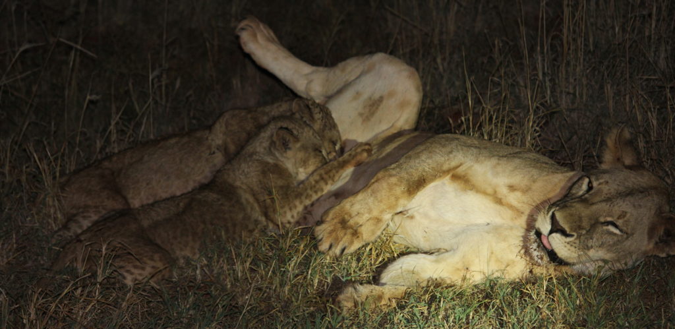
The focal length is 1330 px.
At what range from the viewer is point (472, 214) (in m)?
7.27

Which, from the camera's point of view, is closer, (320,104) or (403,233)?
(403,233)

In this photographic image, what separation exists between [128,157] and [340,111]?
1590 millimetres

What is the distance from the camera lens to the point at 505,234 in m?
6.91

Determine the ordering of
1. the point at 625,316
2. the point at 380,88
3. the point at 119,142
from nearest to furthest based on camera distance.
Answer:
the point at 625,316
the point at 380,88
the point at 119,142

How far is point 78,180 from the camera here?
9289mm

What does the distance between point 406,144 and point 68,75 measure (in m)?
5.09

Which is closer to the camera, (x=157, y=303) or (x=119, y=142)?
(x=157, y=303)

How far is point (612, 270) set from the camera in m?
6.62

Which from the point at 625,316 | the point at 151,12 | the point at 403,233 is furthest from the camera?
the point at 151,12

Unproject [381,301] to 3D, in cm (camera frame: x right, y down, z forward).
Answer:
(22, 69, 667)

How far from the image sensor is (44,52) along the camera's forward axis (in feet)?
49.0

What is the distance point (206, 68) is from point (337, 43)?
1.72 meters

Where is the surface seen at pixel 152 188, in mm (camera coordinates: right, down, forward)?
(-1294, 166, 9289)

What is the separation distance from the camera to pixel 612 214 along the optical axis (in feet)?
20.1

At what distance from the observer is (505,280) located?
6867 mm

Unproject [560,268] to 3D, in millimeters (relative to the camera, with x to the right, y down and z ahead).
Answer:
(1154, 539, 6867)

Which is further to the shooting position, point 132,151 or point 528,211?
point 132,151

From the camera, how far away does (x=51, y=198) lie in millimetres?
9289

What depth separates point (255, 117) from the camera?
10.1 m

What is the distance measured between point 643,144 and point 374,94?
6.44 ft

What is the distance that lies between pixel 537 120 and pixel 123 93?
514cm

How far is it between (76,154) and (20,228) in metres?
2.33
